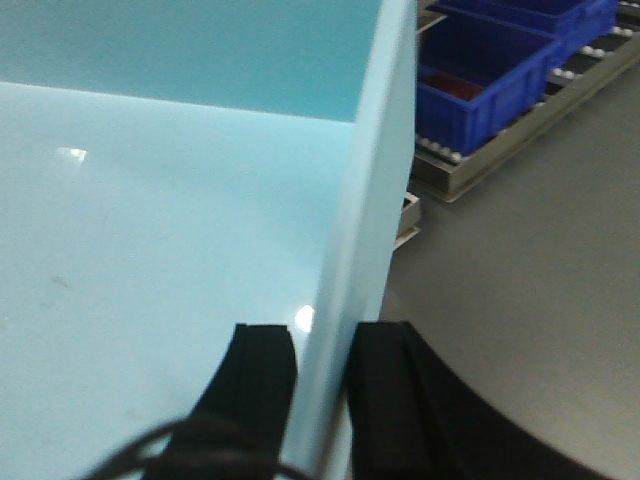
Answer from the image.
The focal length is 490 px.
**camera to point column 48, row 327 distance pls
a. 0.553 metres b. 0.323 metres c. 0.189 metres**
c.

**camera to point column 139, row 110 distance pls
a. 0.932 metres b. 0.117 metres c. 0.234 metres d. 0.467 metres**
c.

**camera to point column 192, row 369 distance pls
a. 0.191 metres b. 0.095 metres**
a.

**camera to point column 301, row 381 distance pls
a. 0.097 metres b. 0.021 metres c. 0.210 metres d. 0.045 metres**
a.

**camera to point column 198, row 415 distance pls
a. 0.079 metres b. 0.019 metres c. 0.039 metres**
a.

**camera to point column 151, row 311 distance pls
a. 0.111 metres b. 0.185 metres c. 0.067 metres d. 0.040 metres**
b.

